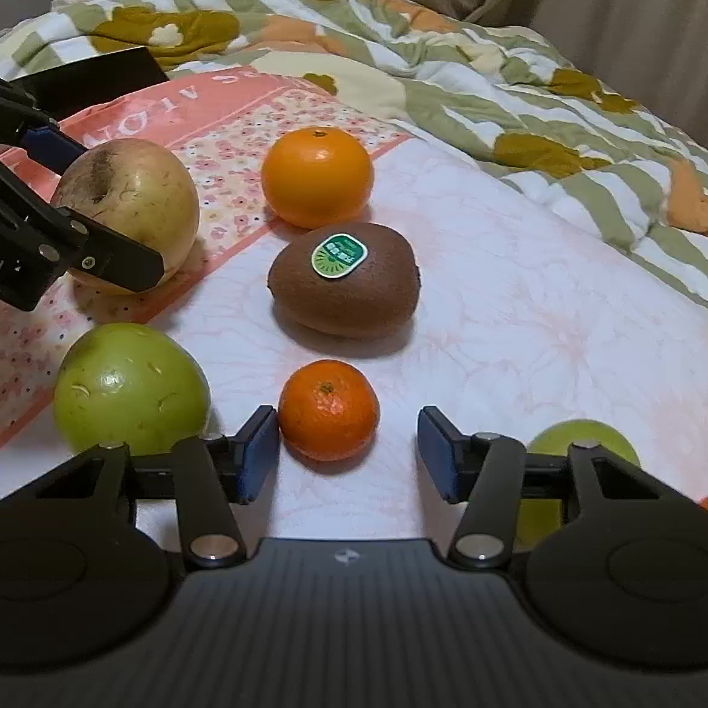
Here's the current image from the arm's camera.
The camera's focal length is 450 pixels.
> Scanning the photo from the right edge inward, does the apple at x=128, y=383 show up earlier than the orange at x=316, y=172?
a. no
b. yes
a. no
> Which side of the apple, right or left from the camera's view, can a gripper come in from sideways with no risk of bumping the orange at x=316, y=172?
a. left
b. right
a. left
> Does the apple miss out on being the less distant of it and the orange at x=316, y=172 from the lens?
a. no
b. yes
a. no
